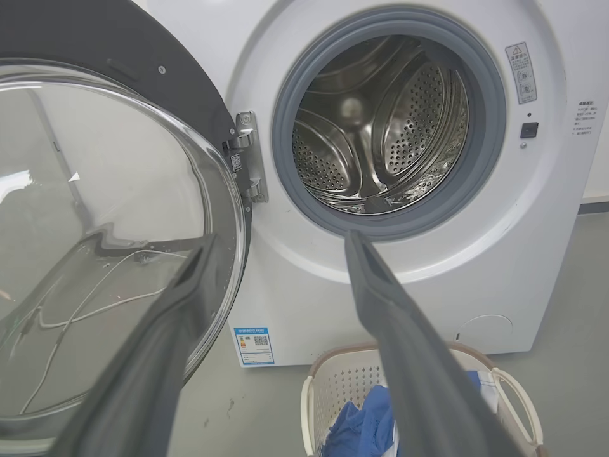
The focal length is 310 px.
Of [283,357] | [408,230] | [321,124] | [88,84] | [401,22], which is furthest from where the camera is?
[321,124]

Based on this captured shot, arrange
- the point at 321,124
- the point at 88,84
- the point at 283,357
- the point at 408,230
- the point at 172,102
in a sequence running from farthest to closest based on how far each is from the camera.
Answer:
1. the point at 321,124
2. the point at 283,357
3. the point at 408,230
4. the point at 172,102
5. the point at 88,84

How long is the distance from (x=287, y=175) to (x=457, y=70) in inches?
11.17

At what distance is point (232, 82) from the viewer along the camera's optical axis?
0.415m

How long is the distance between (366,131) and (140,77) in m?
0.633

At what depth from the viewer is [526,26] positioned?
381 mm

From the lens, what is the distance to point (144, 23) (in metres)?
0.276

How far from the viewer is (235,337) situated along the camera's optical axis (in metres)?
0.630

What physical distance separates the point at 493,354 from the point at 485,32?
2.059 ft

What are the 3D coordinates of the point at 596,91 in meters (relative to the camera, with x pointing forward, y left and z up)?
(0.400, -0.392, 0.184)

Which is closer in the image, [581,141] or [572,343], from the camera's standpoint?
[581,141]

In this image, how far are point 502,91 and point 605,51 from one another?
12.9 centimetres

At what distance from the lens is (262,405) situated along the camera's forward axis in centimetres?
62.6

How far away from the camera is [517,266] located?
0.536 metres

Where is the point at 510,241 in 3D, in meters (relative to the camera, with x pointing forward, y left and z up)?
(0.512, -0.338, -0.022)

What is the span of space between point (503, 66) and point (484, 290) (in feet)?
1.202

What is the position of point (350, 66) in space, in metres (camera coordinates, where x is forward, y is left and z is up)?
(0.729, -0.108, 0.385)

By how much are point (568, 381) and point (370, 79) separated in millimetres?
774

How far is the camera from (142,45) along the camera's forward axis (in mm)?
278

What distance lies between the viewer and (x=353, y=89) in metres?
0.769

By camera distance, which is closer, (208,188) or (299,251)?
(208,188)

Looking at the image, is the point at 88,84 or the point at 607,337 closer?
the point at 88,84

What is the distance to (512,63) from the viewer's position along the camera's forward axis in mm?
406
